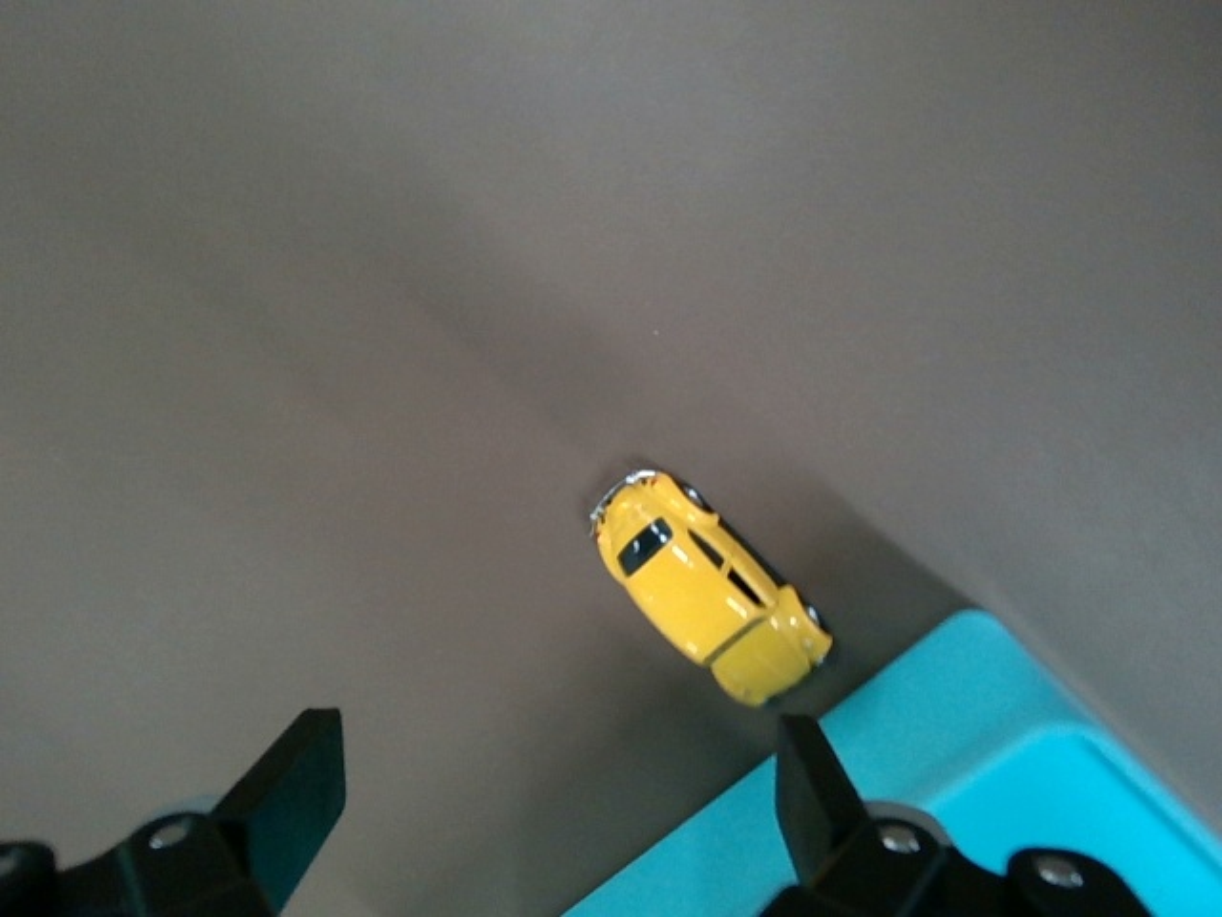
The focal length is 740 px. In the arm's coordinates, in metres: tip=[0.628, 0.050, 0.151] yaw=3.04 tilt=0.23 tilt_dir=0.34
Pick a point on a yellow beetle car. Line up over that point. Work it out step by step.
Yellow beetle car: at (707, 591)
Going straight down, the gripper lands at: (654, 543)
Error right in the image ≈ 0.021 m
Error up in the image ≈ -0.017 m
Image right, in the arm's axes = (cos(yaw), sin(yaw)) = (cos(3.04), sin(3.04)) = (-0.995, 0.101)
Image up, in the arm's axes = (-sin(yaw), cos(yaw)) = (-0.101, -0.995)
Move = error right × image right + error up × image up = 0.021 × (-0.995, 0.101) + (-0.017) × (-0.101, -0.995) = (-0.019, 0.019) m
Target = tip + move = (0.628, 0.050) + (-0.019, 0.019) = (0.609, 0.069) m
Distance to move = √((-0.019)² + 0.019²) = 0.027 m
Already lined up (within 0.02 m)? 0.027 ≥ 0.02, so no
